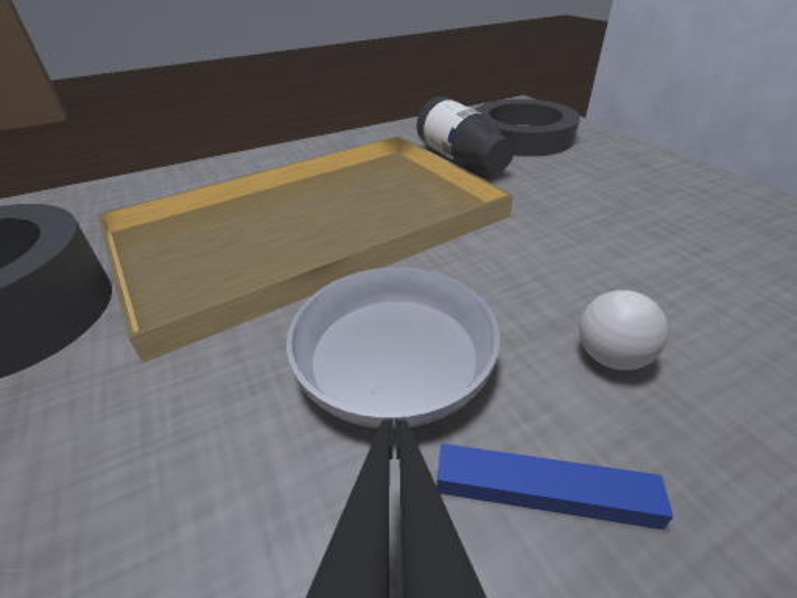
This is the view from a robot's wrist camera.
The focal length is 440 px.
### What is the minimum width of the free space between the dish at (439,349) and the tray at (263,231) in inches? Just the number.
0.9

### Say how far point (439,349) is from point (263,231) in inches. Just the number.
7.1

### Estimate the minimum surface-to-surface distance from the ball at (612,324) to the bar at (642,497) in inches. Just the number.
2.1

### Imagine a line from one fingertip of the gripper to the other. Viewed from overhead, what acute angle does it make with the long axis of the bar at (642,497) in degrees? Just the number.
11

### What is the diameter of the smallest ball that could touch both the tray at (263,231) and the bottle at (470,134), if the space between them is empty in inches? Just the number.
0.6

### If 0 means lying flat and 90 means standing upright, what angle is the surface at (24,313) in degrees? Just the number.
90

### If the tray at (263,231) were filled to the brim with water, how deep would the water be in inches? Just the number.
0.6

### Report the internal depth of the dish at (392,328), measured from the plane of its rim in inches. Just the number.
0.7

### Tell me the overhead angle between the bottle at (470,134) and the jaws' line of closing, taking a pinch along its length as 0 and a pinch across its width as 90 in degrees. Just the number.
63

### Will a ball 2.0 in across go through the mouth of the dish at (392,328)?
yes

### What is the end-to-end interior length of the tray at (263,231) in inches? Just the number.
10.5

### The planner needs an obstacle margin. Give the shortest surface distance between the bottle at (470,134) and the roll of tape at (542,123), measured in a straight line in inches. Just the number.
0.5

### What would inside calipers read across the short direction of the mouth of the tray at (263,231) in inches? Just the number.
6.1

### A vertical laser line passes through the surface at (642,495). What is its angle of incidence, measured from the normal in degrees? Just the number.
0

